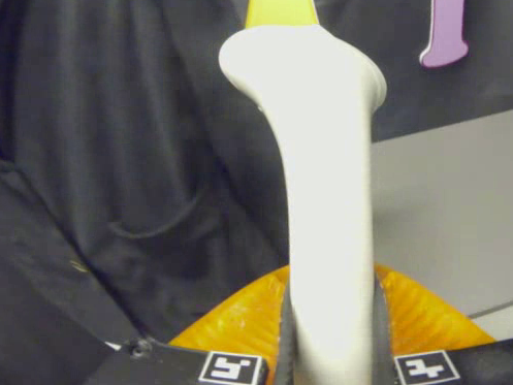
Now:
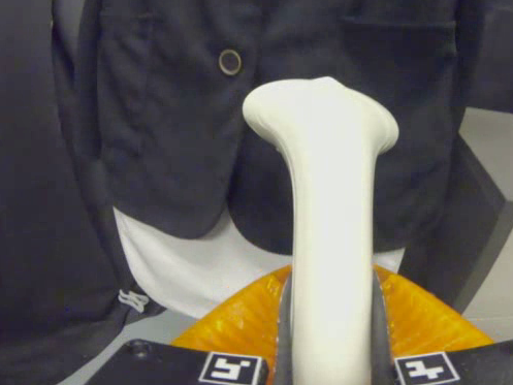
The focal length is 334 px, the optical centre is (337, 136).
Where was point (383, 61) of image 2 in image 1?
[165, 247]
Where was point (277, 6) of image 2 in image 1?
[72, 221]
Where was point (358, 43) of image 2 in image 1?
[139, 239]
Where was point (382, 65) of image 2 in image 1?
[167, 249]
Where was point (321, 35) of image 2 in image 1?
[113, 237]
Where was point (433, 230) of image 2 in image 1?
hidden
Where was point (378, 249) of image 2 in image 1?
hidden
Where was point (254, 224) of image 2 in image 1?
hidden
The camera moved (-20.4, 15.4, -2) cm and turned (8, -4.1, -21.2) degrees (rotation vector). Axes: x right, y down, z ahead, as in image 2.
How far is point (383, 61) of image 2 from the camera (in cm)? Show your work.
Same point in image 1: (165, 247)
Lens distortion: too large to triangulate
Depth by eye: about 26.2 cm
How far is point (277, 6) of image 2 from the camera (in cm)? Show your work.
Same point in image 1: (72, 221)
Lens distortion: too large to triangulate
Depth by eye: about 25.6 cm
